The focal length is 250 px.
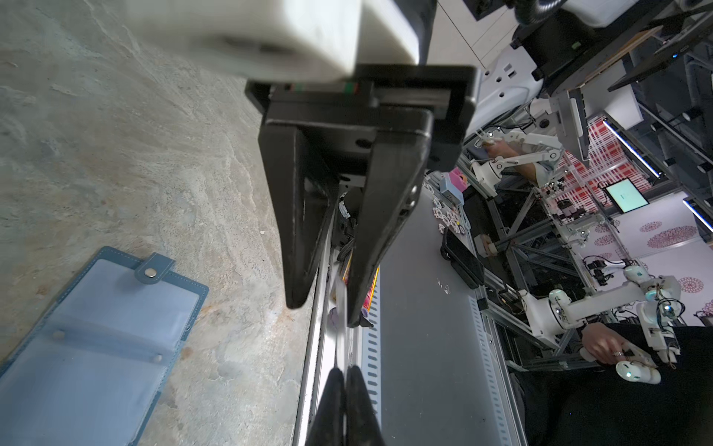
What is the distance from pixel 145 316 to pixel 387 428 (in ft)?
1.102

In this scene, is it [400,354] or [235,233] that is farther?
[400,354]

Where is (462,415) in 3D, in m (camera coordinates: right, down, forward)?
(0.224, 0.312, 0.467)

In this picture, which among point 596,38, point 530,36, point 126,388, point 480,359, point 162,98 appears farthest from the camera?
point 480,359

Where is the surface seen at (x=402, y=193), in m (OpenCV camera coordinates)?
(0.023, -0.016, 0.096)

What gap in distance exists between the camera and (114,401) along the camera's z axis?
20.3 cm

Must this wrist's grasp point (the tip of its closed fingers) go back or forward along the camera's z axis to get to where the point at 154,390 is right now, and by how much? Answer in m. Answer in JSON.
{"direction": "forward", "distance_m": 0.127}

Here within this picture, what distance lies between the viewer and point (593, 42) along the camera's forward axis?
0.251 meters

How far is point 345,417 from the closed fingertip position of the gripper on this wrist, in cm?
2.6

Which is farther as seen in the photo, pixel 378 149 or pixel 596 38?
pixel 596 38

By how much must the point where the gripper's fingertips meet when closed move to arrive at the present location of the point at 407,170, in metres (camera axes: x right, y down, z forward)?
(0.025, -0.074, 0.000)

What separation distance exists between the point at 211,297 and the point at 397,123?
0.284m

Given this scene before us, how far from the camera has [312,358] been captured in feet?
1.108

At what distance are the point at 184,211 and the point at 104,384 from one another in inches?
7.11

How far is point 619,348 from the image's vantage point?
77.8 centimetres

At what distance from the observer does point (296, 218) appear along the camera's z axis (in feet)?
0.361

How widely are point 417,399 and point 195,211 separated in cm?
43.4

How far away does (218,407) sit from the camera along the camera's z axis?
0.826 ft

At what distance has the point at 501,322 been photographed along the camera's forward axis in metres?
0.742

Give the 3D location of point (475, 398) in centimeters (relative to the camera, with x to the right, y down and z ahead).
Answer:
(27.4, 31.1, 51.3)

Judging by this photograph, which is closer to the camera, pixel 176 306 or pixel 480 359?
pixel 176 306

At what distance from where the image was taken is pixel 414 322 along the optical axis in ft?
1.619

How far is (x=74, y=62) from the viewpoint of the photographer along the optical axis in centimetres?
30.8

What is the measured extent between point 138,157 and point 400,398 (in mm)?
484

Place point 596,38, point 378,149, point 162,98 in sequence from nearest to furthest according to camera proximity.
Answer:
point 378,149
point 596,38
point 162,98

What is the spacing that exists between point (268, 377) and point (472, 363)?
0.477 meters

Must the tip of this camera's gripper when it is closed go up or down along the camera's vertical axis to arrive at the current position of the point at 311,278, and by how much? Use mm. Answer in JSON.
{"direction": "up", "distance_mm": 31}
